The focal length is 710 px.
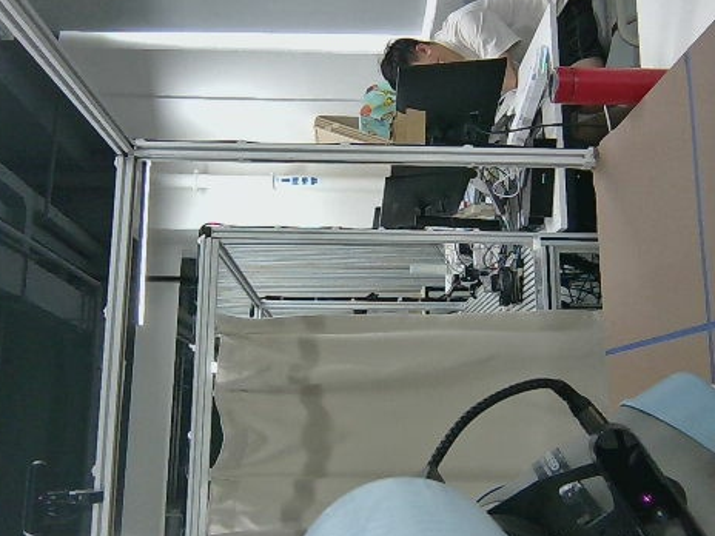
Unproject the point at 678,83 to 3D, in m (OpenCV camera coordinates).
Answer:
(0.473, -0.271, 1.050)

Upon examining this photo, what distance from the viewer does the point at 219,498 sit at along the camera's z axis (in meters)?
1.822

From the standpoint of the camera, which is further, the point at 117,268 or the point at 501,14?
the point at 501,14

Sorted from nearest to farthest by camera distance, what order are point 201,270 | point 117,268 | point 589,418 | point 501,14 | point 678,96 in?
point 589,418
point 678,96
point 117,268
point 201,270
point 501,14

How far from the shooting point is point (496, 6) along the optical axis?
2.659m

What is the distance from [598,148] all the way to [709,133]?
1.402 ft

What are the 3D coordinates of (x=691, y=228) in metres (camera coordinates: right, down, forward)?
(0.472, -0.056, 1.000)

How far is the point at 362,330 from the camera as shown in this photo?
1.915m

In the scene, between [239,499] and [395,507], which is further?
[239,499]

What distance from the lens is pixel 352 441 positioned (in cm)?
186.1

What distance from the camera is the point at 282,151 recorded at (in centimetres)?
140.1

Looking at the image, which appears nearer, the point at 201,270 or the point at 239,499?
the point at 239,499

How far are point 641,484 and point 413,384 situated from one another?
4.913 feet

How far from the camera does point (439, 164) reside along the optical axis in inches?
55.07

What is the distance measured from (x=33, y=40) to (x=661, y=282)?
3.155ft

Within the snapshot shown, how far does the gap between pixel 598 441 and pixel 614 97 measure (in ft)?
3.312

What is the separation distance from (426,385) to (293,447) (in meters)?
0.386

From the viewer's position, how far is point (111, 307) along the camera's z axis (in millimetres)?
1339

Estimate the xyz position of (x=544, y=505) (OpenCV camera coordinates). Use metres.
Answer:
(0.110, 0.140, 0.412)

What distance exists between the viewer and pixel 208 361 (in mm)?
1917

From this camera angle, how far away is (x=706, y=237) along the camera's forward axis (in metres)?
0.954

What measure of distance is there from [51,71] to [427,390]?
3.945 ft

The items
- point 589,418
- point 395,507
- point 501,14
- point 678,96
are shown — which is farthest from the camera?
point 501,14
